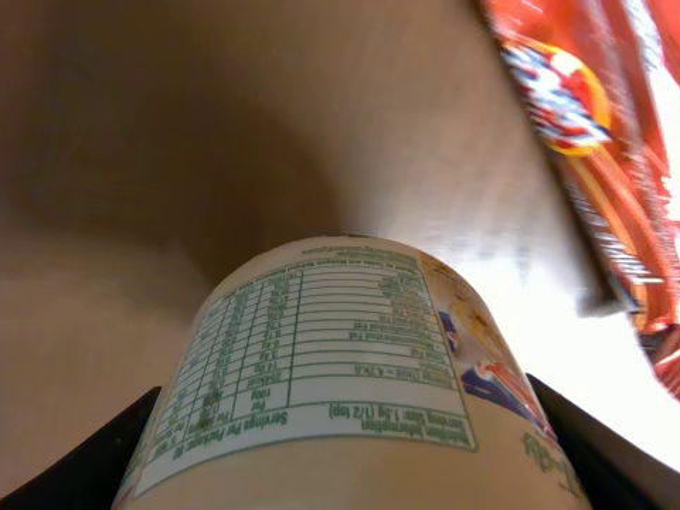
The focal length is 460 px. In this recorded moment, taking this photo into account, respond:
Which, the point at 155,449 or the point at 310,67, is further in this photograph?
the point at 310,67

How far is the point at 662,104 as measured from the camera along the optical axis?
11.1 centimetres

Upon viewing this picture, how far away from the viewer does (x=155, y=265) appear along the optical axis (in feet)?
0.439

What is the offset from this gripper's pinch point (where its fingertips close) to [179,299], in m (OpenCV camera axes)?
(-0.047, -0.021, 0.043)

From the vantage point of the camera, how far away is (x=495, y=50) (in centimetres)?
12.7

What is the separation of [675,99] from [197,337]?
0.122 meters

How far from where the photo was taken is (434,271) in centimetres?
8.8

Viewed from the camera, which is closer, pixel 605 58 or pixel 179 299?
pixel 605 58

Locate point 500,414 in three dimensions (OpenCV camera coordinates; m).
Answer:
(0.022, 0.021, 0.062)

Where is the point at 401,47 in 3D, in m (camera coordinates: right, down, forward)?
(0.017, -0.056, 0.124)

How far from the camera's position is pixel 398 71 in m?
0.125

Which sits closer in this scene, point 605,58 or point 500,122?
point 605,58

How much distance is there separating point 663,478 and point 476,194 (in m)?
0.092

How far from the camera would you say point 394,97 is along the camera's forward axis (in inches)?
5.01

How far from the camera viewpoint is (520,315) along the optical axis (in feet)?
0.500

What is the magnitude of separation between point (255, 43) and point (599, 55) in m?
0.086

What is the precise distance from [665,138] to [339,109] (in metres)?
0.082

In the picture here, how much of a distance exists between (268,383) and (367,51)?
97 millimetres

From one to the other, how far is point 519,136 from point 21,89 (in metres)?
0.136

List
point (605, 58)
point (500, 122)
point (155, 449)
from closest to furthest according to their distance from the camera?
point (155, 449) → point (605, 58) → point (500, 122)

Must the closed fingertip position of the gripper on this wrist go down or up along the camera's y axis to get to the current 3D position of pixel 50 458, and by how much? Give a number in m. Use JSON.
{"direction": "down", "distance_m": 0.032}

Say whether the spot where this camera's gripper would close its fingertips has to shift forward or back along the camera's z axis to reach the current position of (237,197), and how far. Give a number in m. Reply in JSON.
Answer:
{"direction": "forward", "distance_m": 0.036}

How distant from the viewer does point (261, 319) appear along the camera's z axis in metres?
0.073

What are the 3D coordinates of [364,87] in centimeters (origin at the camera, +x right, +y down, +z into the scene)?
(0.7, -4.6, 12.6)

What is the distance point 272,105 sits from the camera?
125 mm

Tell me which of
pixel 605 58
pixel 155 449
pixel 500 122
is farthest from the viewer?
pixel 500 122

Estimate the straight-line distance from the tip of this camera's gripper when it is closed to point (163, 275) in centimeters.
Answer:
7.1
